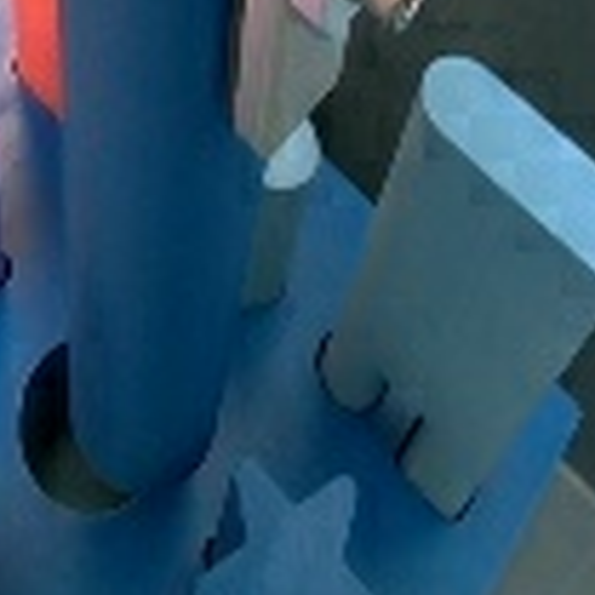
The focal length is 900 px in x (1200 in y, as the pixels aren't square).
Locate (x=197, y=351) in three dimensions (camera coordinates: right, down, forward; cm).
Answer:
(-2.2, 0.9, 19.6)

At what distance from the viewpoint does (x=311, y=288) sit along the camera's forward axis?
0.299m

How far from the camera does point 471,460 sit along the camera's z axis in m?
0.256

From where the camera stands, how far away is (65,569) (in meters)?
0.248

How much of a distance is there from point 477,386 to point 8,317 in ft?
0.454

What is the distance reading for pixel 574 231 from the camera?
0.648 feet

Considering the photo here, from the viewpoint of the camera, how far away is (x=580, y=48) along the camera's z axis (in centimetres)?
29.2

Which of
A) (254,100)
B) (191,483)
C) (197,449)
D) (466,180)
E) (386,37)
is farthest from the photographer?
(386,37)

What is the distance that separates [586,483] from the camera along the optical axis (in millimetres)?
351

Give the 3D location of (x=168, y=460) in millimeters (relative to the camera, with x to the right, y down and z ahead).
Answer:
(-33, 31, 227)

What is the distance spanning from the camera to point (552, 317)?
210 mm

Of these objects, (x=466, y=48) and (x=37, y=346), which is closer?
(x=37, y=346)

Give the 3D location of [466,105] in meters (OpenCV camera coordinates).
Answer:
(0.037, -0.032, 0.206)

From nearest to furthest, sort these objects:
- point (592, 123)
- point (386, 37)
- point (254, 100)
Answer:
point (254, 100) < point (592, 123) < point (386, 37)

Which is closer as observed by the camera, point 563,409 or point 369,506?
point 369,506

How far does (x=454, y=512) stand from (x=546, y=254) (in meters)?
0.089

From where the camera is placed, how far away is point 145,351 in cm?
18.9

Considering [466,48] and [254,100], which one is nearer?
[254,100]

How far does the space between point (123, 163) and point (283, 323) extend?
0.147 meters

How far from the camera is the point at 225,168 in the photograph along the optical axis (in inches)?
6.10

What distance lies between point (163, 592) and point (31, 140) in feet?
0.405

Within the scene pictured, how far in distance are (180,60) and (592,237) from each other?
10.3 centimetres

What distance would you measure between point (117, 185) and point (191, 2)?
0.038 metres
